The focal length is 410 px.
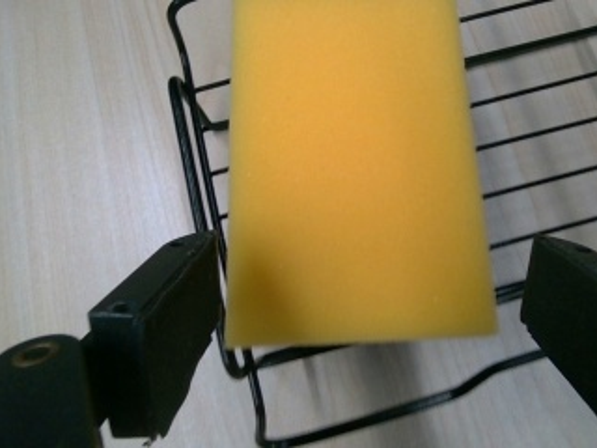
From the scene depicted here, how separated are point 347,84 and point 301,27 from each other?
0.024m

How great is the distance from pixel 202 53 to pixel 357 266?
15.1cm

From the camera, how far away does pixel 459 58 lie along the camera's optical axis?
11.5 centimetres

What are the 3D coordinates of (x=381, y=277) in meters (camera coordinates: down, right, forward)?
(0.013, 0.021, 0.101)

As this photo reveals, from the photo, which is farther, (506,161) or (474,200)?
(506,161)

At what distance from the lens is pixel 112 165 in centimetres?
19.4

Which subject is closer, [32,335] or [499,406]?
[499,406]

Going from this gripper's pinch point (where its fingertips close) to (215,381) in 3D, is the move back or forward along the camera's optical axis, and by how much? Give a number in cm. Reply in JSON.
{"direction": "forward", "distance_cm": 5.7}

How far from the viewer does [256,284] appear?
3.95 inches

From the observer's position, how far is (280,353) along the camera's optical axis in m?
0.167

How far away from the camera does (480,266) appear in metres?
0.100

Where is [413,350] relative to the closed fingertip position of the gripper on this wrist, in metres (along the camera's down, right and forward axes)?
(0.045, 0.029, 0.052)

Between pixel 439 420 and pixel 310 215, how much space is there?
0.108 m

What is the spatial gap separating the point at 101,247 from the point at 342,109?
0.130m

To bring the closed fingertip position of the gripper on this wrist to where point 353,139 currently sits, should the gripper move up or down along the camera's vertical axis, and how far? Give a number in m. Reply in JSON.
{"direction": "up", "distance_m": 0.030}

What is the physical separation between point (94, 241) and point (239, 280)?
0.121 metres

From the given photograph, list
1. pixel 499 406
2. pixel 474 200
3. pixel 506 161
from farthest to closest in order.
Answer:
pixel 506 161 → pixel 499 406 → pixel 474 200

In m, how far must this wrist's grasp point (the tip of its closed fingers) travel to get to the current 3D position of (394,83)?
0.047

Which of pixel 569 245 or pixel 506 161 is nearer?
pixel 569 245

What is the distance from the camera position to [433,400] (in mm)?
158

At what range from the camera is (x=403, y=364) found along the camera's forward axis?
16.2cm

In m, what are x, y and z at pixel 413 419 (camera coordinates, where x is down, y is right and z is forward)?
(0.078, 0.046, 0.158)

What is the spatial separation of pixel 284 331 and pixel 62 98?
0.175 metres

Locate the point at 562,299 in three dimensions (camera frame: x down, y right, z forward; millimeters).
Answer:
(15, 53, 77)

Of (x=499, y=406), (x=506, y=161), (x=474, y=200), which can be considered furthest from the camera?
(x=506, y=161)

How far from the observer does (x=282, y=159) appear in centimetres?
11.1

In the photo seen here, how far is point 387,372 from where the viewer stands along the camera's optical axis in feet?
0.532
